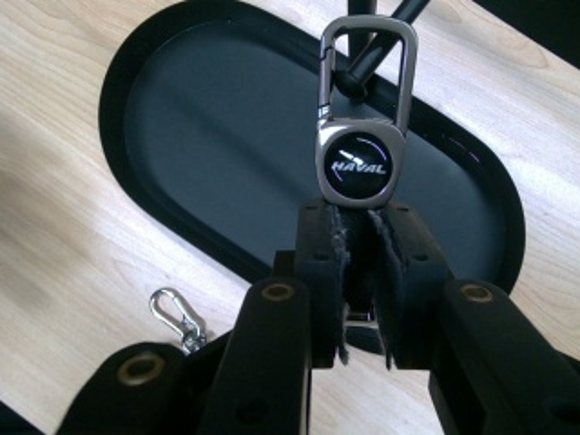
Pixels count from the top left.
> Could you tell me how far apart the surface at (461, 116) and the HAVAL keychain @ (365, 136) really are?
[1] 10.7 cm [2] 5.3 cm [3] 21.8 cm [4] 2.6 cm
3
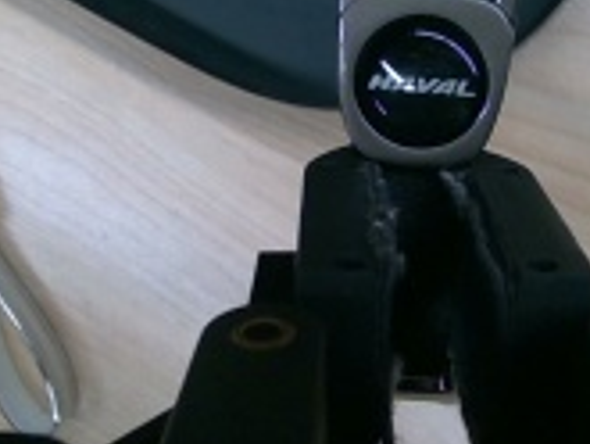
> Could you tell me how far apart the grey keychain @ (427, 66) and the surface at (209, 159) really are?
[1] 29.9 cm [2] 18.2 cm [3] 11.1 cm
2
